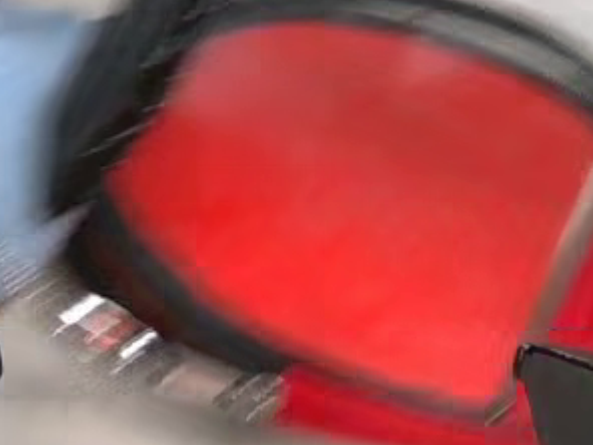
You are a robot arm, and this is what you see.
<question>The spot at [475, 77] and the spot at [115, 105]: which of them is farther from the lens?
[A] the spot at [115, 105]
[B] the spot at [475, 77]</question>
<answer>[B] the spot at [475, 77]</answer>
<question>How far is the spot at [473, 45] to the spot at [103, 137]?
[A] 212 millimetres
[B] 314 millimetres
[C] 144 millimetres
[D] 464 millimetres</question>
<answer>[C] 144 millimetres</answer>
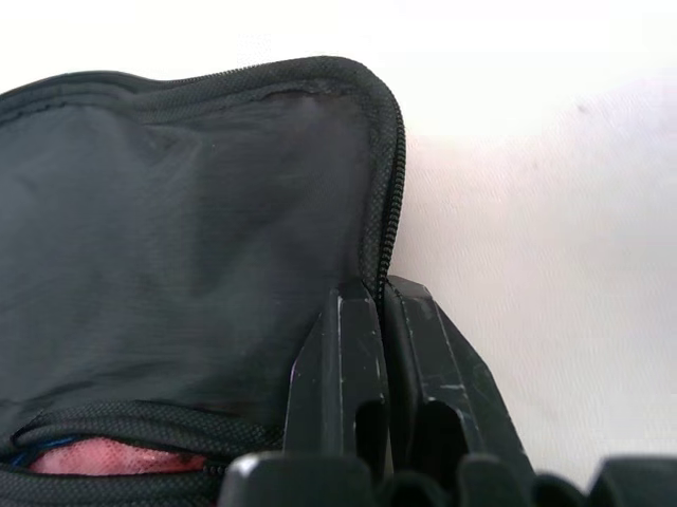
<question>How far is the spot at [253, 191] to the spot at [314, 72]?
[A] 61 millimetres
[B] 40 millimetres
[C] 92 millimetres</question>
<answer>[B] 40 millimetres</answer>
